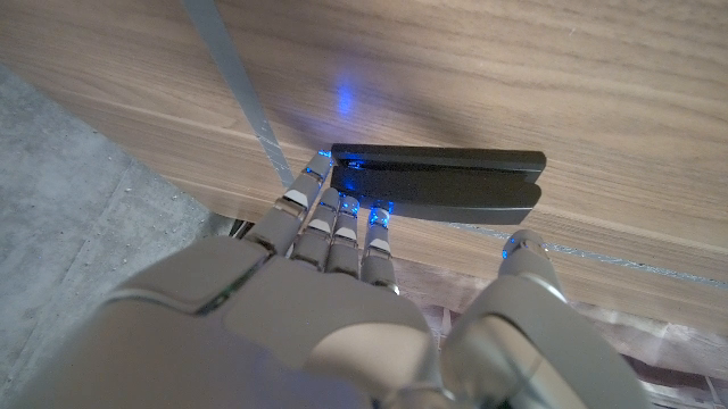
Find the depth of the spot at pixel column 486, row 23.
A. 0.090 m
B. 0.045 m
A
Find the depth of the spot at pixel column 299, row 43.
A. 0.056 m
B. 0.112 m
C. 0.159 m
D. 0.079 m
B
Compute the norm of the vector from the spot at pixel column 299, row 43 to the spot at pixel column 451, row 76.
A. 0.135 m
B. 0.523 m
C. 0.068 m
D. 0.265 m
C
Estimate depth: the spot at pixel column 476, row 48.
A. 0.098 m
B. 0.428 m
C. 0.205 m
A
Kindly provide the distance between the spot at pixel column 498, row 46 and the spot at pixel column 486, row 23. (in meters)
0.010 m
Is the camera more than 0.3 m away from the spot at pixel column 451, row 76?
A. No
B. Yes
A
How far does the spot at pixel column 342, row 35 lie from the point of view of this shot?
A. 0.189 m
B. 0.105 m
B
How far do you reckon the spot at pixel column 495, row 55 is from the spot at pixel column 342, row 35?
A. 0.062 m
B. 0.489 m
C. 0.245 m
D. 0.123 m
A
